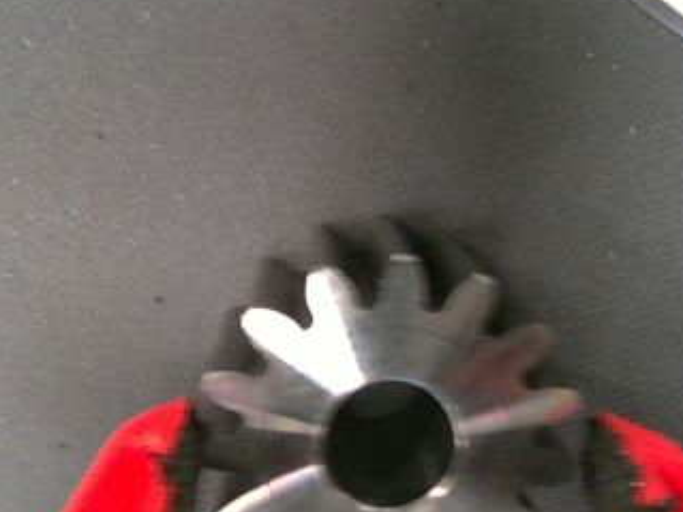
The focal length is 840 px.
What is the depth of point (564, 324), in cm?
11.2
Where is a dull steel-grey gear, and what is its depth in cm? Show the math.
Location: (392, 418)
Edges: (253, 449), (566, 419)
Apparent size = sqrt((566 - 253)^2 + (449 - 419)^2) = 314 px
Physical size: about 3.5 cm
Distance = focal length * physical size / apparent size = 840 * 3.5 / 314 = 9.4 cm
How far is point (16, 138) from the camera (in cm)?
10.7
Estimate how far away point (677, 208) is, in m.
0.109
